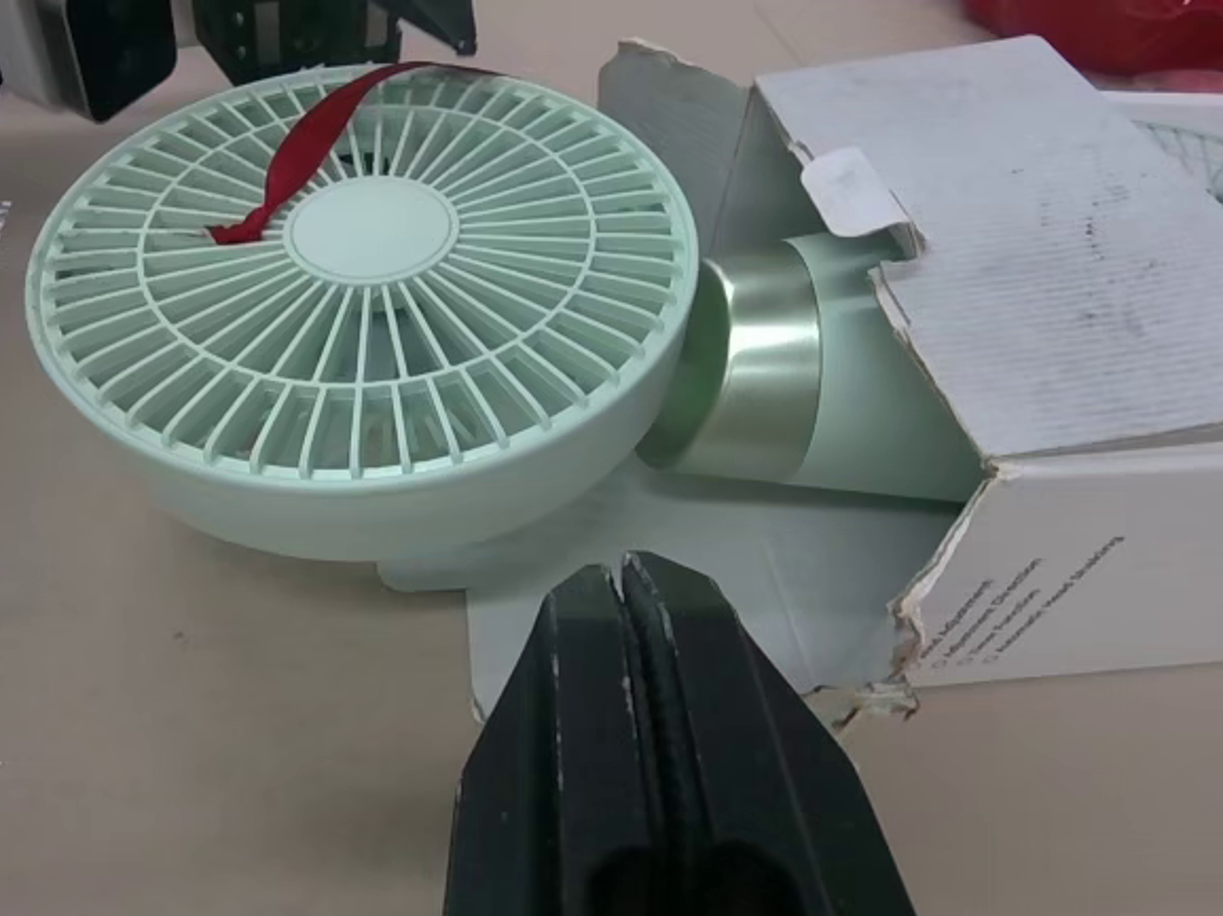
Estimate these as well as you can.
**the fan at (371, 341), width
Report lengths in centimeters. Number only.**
13.2

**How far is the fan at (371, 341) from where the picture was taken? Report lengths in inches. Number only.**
6.4

